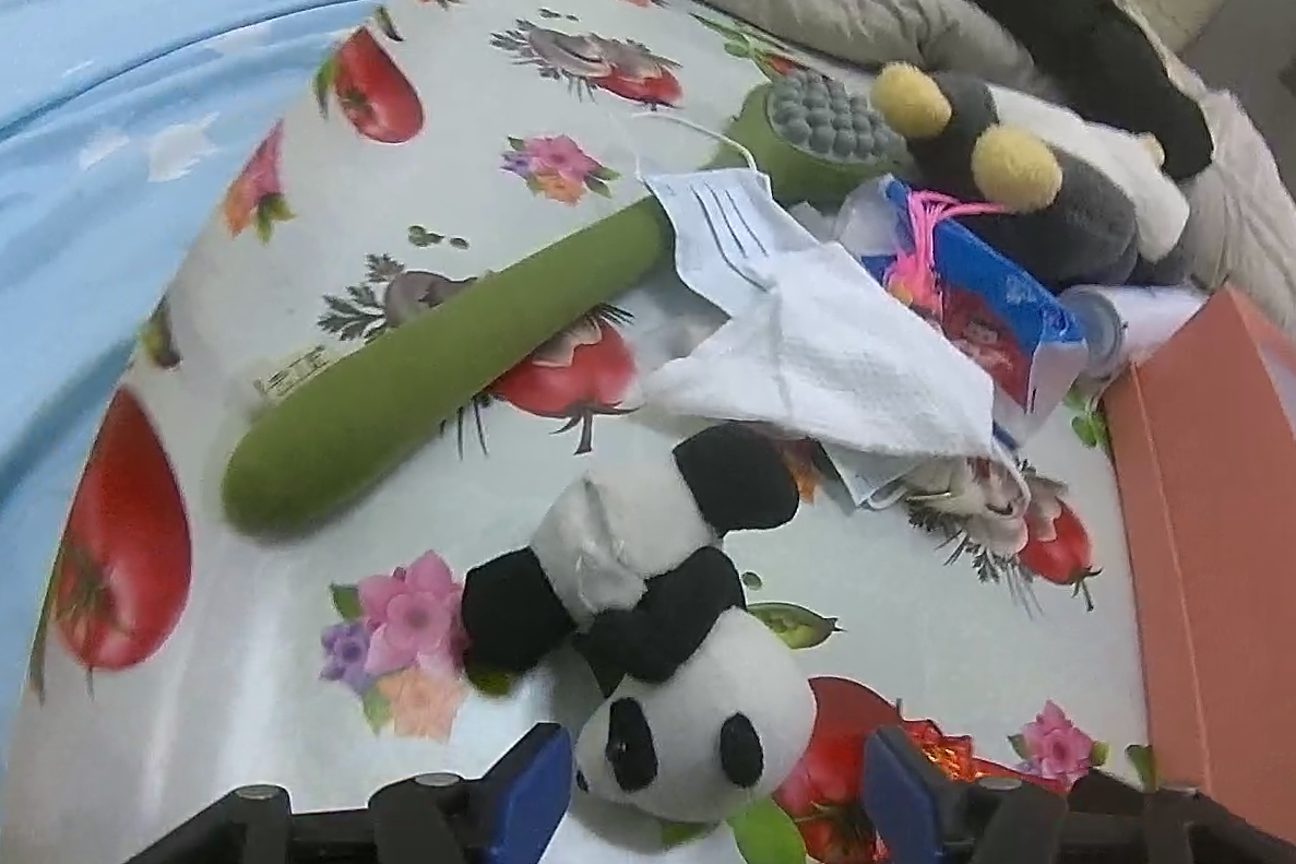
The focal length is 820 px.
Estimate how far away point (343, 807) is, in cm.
19.5
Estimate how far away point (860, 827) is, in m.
0.261
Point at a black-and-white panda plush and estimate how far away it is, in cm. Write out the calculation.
Location: (706, 717)
Endpoints: (613, 610), (742, 804)
Size in the image = √((742 - 613)² + (804 - 610)²) = 233 px
Real size ≈ 6.0 cm
Depth = focal length · real size / size in the image = 820 · 6.0 / 233 = 21.1 cm
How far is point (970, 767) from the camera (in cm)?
29.1
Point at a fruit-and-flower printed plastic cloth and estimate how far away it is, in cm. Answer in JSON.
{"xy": [500, 105], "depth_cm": 37.3}
